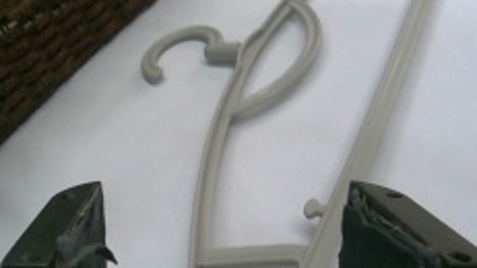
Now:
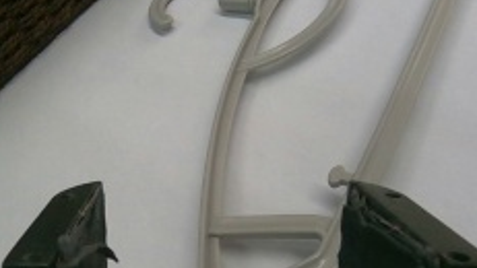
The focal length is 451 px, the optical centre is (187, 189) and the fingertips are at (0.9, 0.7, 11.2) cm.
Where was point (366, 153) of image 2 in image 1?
[337, 185]
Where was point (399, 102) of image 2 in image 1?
[366, 139]
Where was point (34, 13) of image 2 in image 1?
[37, 69]
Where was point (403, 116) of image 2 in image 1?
[370, 151]
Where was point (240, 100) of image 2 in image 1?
[225, 142]
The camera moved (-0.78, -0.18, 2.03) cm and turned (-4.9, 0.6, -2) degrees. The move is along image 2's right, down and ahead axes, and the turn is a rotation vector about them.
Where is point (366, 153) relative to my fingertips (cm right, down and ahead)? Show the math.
In image 1: (337, 185)
Lens distortion: small
Corrected for the turn = (337, 185) rotated by (4.9, -0.6, 2) degrees = (333, 152)
Shift in x = 333 - 366 = -33 px
Pixels from centre = 333 - 187 = 146 px
Depth = (focal length × move right - pixels from centre × move ahead) / shift = (451 × (-0.78) - 146 × 2.03) / (-33) = (-351.78 - 296.38) / (-33) = -648.16 / (-33) = 19.6 cm
Right of the camera = (x - centre x) × depth / focal length = (366 - 187) × 19.6 / 451 = 7.8 cm
Down from the camera = (y - centre y) × depth / focal length = (153 - 189) × 19.6 / 451 = -1.6 cm
From the fingertips = (right, down, depth) - fingertips = (7.8, -1.6, 19.6) - (0.9, 0.7, 11.2) = (6.9, -2.3, 8.4) cm
Would closing now pinch that exact spot? no
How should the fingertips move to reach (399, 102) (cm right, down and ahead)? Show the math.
In image 1: (366, 139)
Lens distortion: small
Corrected for the turn = (366, 139) rotated by (4.9, -0.6, 2) degrees = (365, 106)
Shift in x = 365 - 399 = -34 px
Pixels from centre = 365 - 187 = 178 px
Depth = (focal length × move right - pixels from centre × move ahead) / shift = (451 × (-0.78) - 178 × 2.03) / (-34) = (-351.78 - 361.34) / (-34) = -713.12 / (-34) = 21.0 cm
Right of the camera = (x - centre x) × depth / focal length = (399 - 187) × 21.0 / 451 = 9.9 cm
Down from the camera = (y - centre y) × depth / focal length = (102 - 189) × 21.0 / 451 = -4.1 cm
From the fingertips = (right, down, depth) - fingertips = (9.9, -4.1, 21.0) - (0.9, 0.7, 11.2) = (9.0, -4.8, 9.8) cm
Would closing now pinch that exact spot? no
